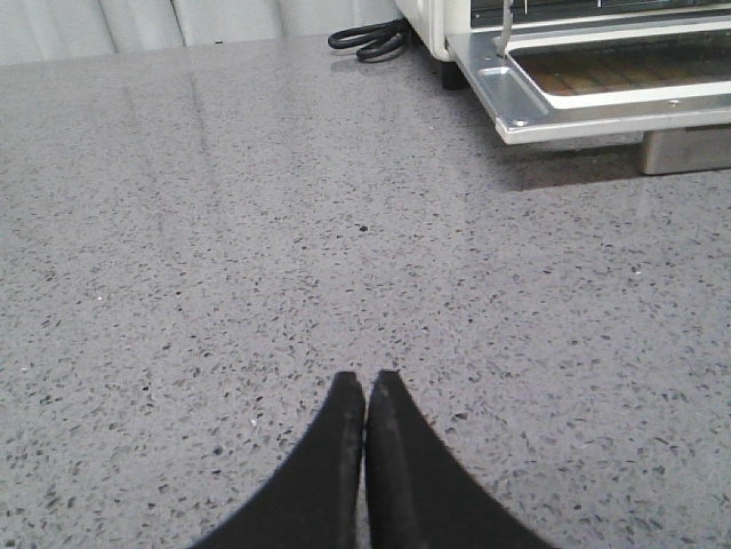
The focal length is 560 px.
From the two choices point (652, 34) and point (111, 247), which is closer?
point (111, 247)

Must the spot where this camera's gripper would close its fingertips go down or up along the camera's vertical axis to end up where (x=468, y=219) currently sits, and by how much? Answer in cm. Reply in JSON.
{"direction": "up", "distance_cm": 4.8}

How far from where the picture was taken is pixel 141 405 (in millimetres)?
185

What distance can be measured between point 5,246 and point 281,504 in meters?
0.273

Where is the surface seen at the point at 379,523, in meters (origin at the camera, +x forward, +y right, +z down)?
(0.079, 0.002, 0.038)

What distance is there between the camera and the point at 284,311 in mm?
219

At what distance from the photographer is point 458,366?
188 millimetres

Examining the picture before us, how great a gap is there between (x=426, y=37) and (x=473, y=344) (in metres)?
0.276

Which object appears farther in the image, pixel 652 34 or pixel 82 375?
pixel 652 34

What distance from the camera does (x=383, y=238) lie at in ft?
0.842

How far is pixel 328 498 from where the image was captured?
0.230 ft

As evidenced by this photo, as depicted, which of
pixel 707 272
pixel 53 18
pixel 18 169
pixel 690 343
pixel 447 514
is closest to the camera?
pixel 447 514

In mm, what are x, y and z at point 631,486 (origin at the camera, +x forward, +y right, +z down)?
(148, 69, 61)

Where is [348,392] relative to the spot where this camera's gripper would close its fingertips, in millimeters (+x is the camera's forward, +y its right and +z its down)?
(-16, -3, -8)

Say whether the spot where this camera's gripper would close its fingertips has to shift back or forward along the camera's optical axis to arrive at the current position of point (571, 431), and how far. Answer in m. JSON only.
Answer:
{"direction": "forward", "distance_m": 0.047}

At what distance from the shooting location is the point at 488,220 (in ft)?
0.859

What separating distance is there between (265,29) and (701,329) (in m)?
0.535

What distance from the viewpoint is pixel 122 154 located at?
1.201 feet

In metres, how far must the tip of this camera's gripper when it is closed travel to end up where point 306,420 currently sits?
0.064

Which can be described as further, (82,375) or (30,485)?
(82,375)

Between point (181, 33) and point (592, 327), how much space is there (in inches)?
21.36

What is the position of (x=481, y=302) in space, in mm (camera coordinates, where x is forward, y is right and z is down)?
(213, 44, 19)

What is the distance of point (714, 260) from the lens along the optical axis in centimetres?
22.3

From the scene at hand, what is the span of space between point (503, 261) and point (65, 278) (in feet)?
0.626

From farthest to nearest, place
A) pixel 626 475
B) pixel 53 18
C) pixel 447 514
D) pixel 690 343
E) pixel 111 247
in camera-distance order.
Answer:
pixel 53 18, pixel 111 247, pixel 690 343, pixel 626 475, pixel 447 514

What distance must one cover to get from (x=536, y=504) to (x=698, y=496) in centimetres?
4.1

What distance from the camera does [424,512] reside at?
66mm
